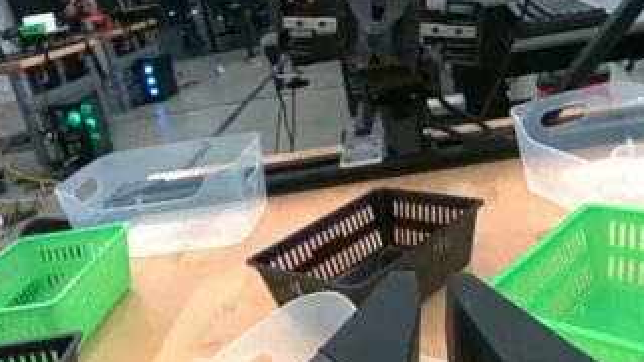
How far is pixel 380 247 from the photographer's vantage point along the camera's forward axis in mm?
566

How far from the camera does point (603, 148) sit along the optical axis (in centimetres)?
67.5

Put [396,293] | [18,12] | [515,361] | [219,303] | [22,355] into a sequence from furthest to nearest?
[18,12] → [219,303] → [22,355] → [396,293] → [515,361]

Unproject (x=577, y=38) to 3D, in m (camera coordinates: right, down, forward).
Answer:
(0.430, -0.238, 1.053)

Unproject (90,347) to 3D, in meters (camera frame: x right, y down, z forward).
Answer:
(-0.178, 0.129, 0.510)

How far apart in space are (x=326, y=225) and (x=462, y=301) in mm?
436

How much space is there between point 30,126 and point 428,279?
15.562 feet

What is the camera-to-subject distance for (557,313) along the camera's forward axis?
405 millimetres

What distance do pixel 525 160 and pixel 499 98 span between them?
422mm

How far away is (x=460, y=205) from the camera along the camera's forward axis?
508mm

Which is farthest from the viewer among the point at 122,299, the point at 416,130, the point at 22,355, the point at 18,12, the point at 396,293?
the point at 18,12

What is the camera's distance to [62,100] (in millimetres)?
4723

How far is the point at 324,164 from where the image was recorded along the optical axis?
81.5 centimetres

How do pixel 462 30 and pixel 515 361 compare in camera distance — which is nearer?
pixel 515 361

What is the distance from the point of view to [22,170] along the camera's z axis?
4813 millimetres

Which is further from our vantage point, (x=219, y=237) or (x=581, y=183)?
(x=219, y=237)

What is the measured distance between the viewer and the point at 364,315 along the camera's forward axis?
87 mm

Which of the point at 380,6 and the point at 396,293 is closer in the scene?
the point at 396,293

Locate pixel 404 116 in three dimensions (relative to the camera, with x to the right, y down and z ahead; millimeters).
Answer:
(98, -75, 747)

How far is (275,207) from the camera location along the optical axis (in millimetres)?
734

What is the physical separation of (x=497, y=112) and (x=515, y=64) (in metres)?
0.12

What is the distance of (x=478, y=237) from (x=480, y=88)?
528 mm

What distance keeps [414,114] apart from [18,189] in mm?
4358
